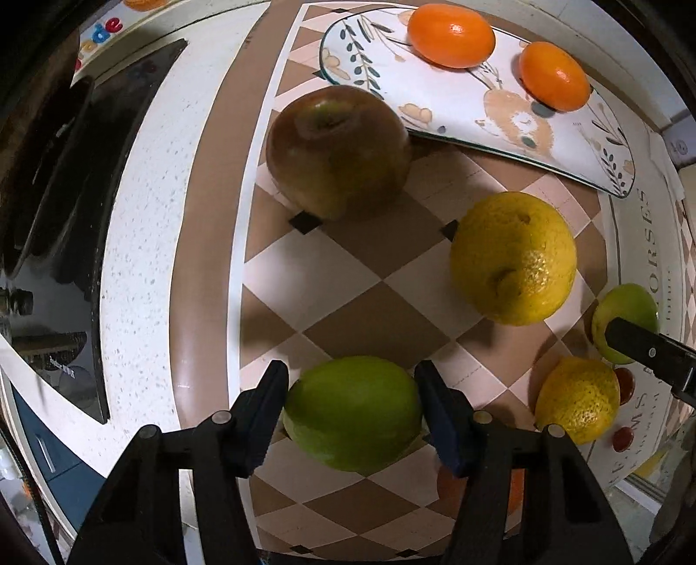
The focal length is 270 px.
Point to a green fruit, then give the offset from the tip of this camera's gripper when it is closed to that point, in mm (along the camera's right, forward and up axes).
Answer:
(353, 412), offset (2, -48, -4)

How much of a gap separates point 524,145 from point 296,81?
6.37 inches

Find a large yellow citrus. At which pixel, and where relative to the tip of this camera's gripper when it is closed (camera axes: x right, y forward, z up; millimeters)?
(513, 258), offset (58, -49, 48)

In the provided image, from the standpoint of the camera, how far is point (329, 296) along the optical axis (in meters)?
0.137

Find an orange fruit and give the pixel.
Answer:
[515, 486]

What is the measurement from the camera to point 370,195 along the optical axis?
0.109 m

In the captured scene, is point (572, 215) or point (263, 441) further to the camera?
point (572, 215)

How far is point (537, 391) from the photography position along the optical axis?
0.430ft

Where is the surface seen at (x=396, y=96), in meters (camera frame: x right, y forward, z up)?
(0.030, 0.131, 0.125)

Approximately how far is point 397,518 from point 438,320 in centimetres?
13.7

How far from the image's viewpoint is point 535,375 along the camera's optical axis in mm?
131

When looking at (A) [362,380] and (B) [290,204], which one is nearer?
(A) [362,380]

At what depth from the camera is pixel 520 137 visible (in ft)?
0.422

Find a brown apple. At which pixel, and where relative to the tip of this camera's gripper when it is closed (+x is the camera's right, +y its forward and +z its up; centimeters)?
(338, 150), offset (-0.4, -4.3, 8.8)

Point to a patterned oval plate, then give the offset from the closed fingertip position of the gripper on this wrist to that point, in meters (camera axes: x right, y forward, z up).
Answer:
[470, 108], offset (0.080, 0.001, 0.158)

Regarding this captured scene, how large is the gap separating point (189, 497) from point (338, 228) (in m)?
0.226

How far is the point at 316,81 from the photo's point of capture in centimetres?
14.2

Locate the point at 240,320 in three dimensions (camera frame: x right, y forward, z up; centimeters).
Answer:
(-6.0, 13.7, -1.4)

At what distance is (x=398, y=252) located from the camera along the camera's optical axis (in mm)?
136

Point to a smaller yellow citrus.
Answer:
[577, 406]

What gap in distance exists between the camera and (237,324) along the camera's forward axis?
0.137 m
